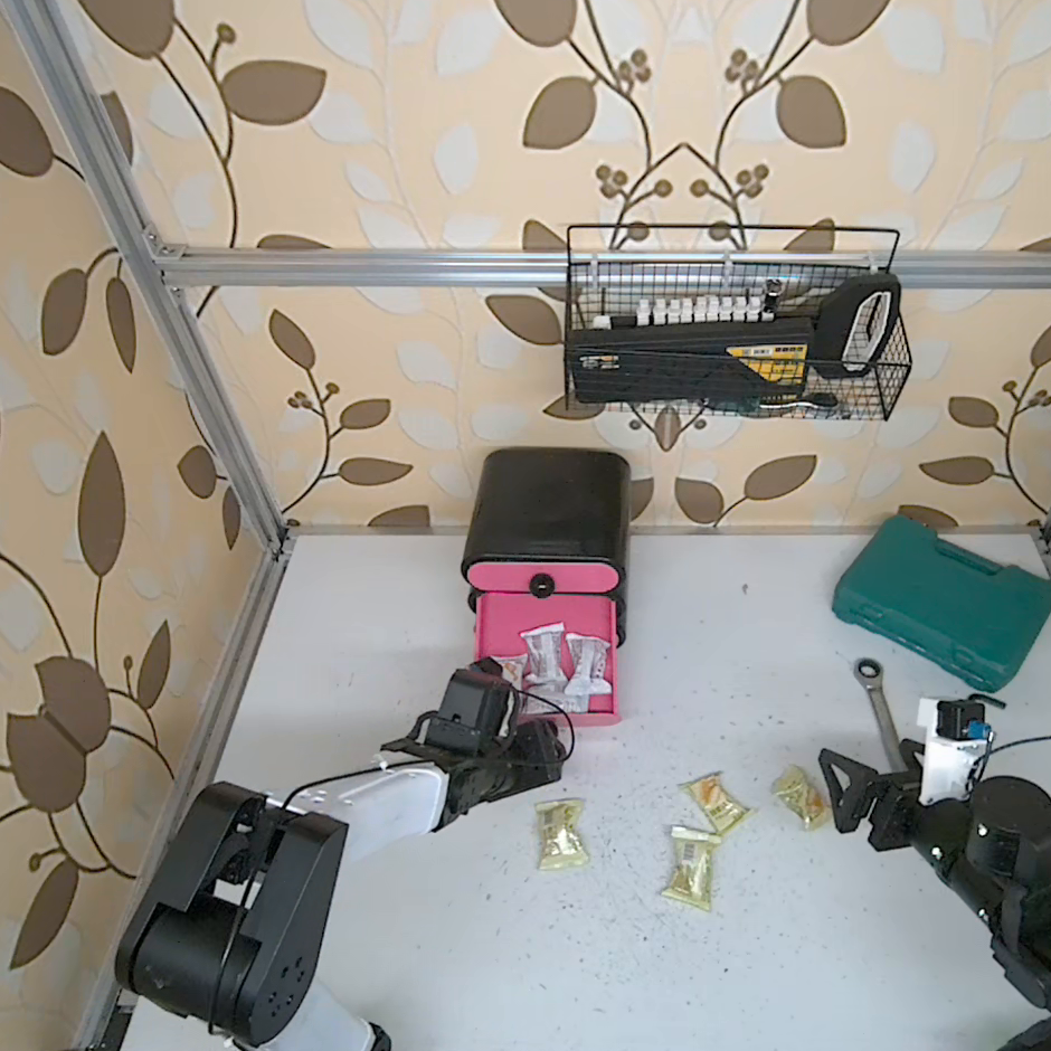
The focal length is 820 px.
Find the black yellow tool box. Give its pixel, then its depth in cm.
(729, 359), 84.0 cm
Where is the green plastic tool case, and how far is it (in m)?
(977, 614), 1.092 m
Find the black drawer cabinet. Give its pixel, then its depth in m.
(560, 520), 1.013 m
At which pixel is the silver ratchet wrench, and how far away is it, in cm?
(868, 671), 106.4 cm
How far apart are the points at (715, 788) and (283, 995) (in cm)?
56.7
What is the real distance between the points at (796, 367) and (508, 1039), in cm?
73.0
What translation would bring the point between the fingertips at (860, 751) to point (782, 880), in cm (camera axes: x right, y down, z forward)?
-5.9, 15.5, 8.8
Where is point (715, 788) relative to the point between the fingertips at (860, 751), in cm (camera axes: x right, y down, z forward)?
-12.6, 6.6, 13.8
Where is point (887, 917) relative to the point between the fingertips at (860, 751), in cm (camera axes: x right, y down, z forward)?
4.7, 18.5, 6.1
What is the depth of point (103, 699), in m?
0.891
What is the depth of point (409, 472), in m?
1.185
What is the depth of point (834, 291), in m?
0.845
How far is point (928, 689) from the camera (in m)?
1.051
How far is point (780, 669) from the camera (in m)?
1.078
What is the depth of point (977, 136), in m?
0.841
